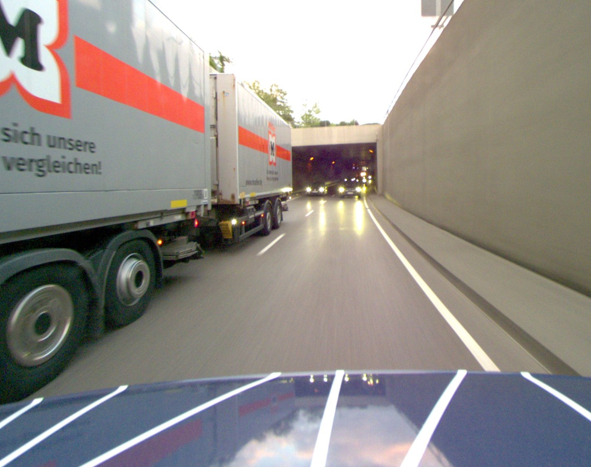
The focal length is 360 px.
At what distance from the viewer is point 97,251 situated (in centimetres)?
415

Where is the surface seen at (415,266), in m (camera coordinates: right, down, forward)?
(2.52, 0.66, 7.30)

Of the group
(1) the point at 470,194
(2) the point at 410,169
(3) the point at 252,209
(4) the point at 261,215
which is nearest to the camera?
(1) the point at 470,194

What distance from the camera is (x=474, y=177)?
6.62 metres

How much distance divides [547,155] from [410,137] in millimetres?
10503

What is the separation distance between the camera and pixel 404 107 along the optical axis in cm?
1588

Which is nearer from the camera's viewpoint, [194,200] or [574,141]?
[574,141]

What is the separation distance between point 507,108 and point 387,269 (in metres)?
3.69

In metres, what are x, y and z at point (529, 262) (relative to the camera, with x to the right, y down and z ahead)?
(3.22, 0.41, 4.64)

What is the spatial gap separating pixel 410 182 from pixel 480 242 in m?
7.90

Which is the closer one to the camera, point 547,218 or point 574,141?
point 574,141

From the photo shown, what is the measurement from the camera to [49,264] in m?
4.20

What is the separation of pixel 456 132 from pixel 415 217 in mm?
5497

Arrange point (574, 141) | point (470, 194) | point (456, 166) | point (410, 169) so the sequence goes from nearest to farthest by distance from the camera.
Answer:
point (574, 141) < point (470, 194) < point (456, 166) < point (410, 169)

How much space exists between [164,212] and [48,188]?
6.05ft

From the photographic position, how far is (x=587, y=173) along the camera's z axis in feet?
11.1

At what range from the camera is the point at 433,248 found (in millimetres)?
8214

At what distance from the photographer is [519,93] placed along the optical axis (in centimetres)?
472

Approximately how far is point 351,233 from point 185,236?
23.0 ft

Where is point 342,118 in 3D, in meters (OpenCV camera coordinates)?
(4.36, -10.26, 30.97)

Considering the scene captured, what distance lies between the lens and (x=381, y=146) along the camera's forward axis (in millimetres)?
27972

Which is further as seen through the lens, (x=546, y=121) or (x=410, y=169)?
(x=410, y=169)

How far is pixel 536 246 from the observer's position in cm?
449
